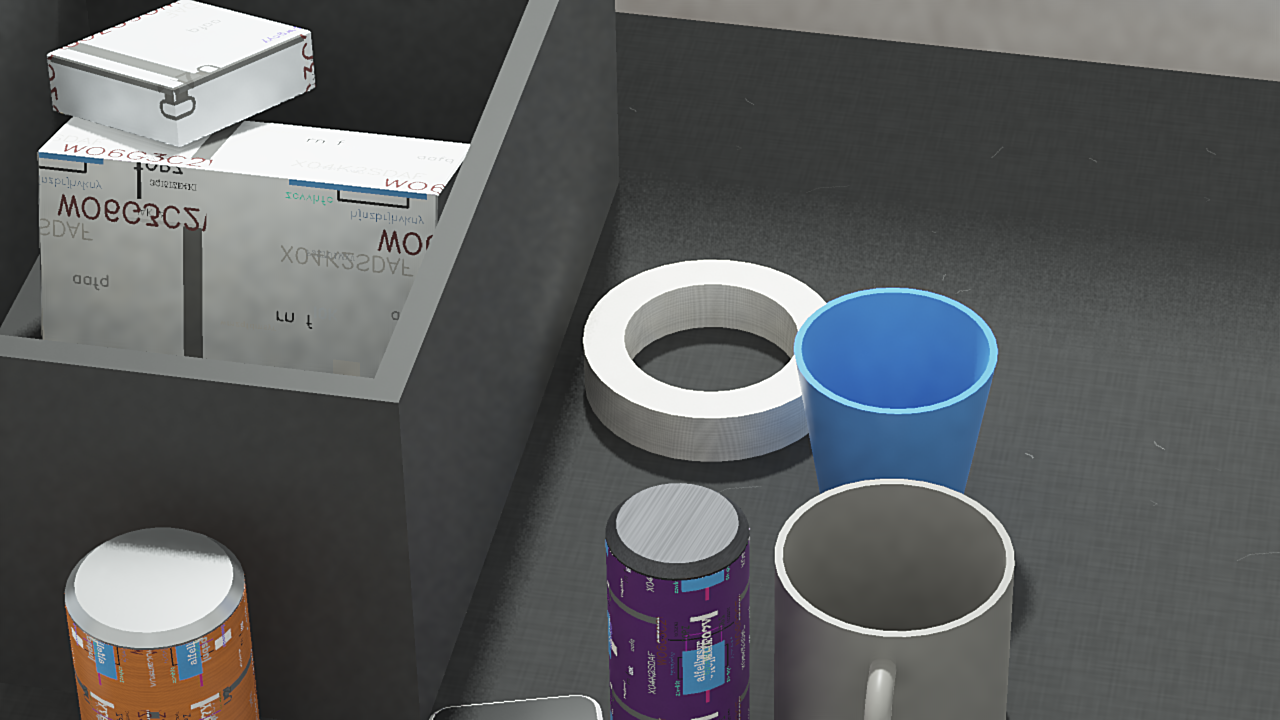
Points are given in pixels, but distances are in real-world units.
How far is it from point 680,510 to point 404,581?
0.392 ft

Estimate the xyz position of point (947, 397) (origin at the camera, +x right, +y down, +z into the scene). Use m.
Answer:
(0.129, 0.016, 1.671)

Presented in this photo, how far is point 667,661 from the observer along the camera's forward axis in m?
1.47

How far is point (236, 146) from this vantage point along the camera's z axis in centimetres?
171.2

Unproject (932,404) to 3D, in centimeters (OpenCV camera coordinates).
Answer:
(12.3, 1.9, 167.8)

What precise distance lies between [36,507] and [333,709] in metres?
0.14

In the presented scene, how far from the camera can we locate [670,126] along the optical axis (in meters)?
1.90

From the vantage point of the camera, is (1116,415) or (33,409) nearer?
(33,409)

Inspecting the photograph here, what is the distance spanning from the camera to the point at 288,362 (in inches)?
67.43

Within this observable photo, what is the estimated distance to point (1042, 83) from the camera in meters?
1.92

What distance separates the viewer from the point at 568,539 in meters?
1.66

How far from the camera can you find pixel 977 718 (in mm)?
1533

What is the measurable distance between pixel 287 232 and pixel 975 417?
30.3 centimetres

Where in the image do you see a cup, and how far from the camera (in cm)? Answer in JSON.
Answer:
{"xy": [894, 371], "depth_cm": 167.7}

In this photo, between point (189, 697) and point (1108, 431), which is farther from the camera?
point (1108, 431)

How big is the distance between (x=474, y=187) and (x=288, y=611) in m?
0.18

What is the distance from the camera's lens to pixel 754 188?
6.093 ft
